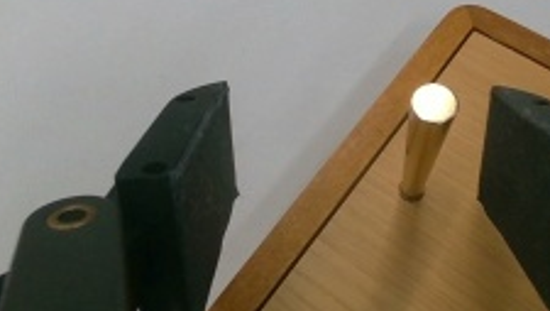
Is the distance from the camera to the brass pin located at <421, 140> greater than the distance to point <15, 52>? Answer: no
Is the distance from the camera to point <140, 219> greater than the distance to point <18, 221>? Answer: no
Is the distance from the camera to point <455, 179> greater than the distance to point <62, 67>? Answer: no
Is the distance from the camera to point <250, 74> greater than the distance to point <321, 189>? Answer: yes
